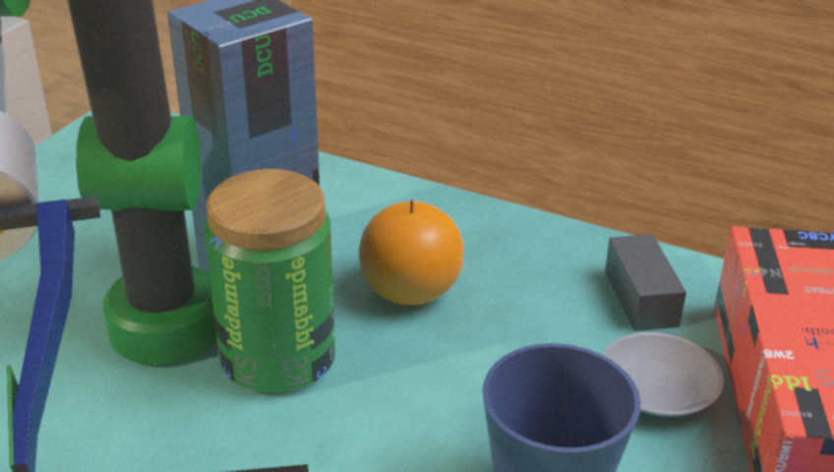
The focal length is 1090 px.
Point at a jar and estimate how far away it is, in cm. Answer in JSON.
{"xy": [271, 279], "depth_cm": 64.5}
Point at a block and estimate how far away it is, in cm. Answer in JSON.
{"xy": [644, 282], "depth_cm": 75.4}
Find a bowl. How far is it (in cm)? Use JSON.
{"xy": [668, 372], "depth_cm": 72.0}
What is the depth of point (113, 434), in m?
0.673
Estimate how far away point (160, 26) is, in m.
2.637
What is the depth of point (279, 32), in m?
0.682
